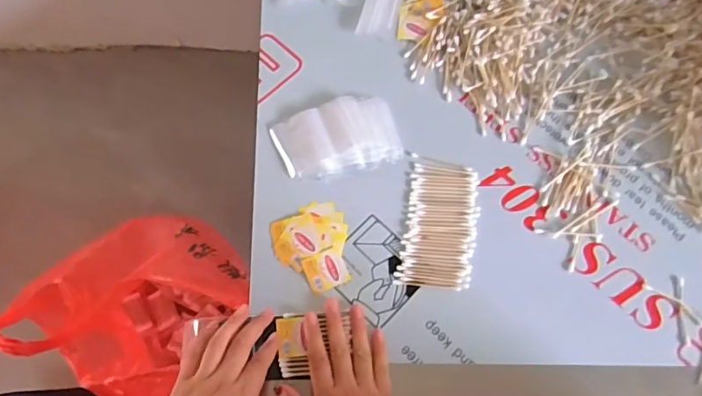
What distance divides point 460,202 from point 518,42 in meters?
0.22

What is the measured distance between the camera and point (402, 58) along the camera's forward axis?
2.099ft

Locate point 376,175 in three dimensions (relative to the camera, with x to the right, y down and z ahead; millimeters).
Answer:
(28, -25, 575)

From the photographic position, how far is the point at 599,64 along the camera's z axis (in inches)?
25.99

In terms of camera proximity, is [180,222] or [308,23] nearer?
[308,23]

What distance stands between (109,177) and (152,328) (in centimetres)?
34.0

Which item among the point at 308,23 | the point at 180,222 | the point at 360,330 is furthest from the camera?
the point at 180,222

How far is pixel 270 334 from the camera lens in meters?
0.49

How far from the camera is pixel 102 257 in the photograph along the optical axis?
703 mm

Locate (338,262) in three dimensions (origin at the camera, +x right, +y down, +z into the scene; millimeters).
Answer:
(-14, 69, 531)

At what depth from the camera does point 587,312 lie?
547 mm

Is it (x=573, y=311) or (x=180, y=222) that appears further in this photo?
(x=180, y=222)

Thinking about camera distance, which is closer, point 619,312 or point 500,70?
point 619,312

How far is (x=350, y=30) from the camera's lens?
646 mm

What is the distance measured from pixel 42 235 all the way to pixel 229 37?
58.2 cm

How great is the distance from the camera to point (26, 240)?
0.94 meters

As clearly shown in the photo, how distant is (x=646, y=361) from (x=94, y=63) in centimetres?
117.2

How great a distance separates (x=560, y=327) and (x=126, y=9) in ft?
3.53

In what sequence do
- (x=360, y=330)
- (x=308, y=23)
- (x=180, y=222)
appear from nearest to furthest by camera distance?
(x=360, y=330) → (x=308, y=23) → (x=180, y=222)

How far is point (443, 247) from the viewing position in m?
0.55

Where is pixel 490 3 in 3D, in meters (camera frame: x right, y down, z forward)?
(0.174, -0.245, 0.663)

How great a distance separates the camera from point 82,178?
3.313 ft

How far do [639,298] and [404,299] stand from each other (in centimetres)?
25.0
